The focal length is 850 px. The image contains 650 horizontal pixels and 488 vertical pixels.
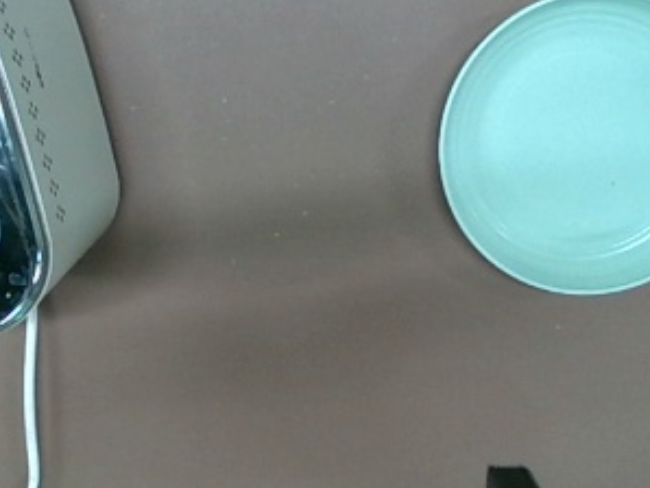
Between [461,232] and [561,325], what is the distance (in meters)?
0.098

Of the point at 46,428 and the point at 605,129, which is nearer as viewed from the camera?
the point at 605,129

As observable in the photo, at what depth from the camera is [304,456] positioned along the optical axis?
62.0 cm

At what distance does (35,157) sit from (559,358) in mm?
386

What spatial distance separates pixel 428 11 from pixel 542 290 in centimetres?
20.6

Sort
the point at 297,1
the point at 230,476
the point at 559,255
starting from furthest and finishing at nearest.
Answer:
the point at 230,476 → the point at 559,255 → the point at 297,1

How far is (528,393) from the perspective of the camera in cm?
61.2

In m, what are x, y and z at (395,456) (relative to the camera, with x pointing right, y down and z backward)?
(0.050, 0.151, -0.622)

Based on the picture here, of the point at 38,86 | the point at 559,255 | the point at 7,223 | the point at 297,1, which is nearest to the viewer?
the point at 7,223

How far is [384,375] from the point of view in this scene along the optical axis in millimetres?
606

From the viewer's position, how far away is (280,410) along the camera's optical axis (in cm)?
61.0

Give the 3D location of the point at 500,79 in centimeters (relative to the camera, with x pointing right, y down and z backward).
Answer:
(11.4, -10.8, -54.7)

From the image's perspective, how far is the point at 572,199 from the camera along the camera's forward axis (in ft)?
1.874

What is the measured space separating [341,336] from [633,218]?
21.3 centimetres

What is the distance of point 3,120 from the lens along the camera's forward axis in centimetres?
37.2

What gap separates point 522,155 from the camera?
0.562m

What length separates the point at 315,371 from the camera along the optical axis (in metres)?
0.603

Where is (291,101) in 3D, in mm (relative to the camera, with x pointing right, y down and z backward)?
(-23, -95, -553)

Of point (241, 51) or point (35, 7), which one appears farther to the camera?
point (241, 51)

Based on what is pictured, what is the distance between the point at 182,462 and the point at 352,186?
0.772 feet

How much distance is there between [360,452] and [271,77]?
27.4 centimetres

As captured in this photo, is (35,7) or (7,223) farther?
(35,7)

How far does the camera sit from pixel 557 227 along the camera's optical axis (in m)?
0.576
